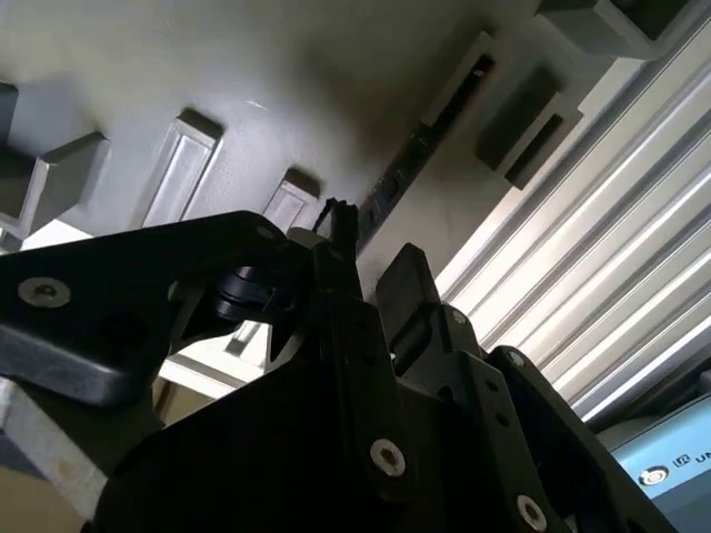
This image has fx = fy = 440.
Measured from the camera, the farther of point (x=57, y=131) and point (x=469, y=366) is point (x=57, y=131).
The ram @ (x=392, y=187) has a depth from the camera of 179 mm.
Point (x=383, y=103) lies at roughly 178 mm from the camera.
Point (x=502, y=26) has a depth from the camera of 167 mm.
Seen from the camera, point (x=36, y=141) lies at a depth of 178 mm.
